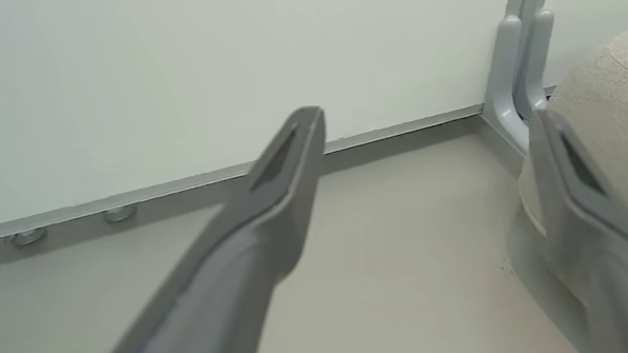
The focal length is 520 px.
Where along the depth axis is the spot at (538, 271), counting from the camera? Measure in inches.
23.9 inches from the camera.

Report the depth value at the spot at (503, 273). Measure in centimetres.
60.9 centimetres, roughly.

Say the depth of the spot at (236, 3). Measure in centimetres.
The spot at (236, 3) sits about 61.5 centimetres away.

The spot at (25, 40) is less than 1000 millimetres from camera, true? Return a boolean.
True

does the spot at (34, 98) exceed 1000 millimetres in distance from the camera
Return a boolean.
False

